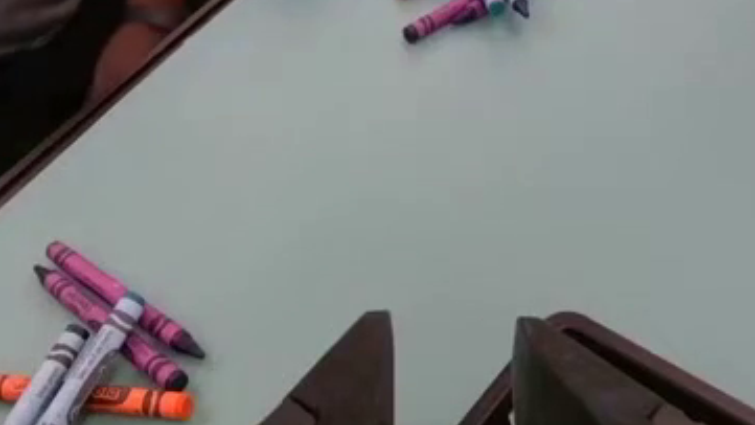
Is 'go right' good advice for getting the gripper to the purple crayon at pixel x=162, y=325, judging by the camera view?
no
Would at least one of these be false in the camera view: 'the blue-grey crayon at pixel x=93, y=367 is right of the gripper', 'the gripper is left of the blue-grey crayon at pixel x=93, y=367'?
yes
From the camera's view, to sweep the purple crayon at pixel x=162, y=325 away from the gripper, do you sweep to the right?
no
